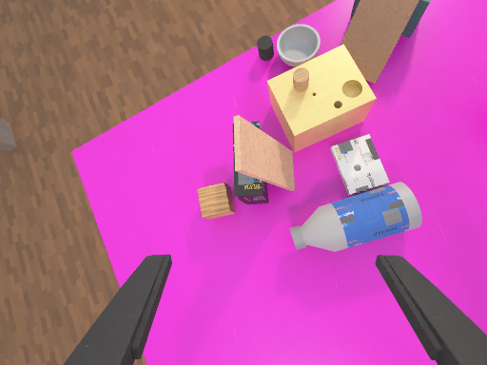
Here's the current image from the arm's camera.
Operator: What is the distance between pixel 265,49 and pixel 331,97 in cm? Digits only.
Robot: 15
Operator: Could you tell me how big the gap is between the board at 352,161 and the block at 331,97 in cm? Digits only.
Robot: 2
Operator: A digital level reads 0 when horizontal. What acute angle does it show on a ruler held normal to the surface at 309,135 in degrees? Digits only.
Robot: 0
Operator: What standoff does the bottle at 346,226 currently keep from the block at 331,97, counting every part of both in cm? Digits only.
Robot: 9
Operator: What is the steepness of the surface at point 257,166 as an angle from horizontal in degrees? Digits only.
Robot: 69
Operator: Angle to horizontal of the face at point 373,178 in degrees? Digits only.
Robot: 0
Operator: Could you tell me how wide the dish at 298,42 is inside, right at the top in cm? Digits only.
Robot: 6
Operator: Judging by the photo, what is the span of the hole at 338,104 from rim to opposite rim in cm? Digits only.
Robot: 1
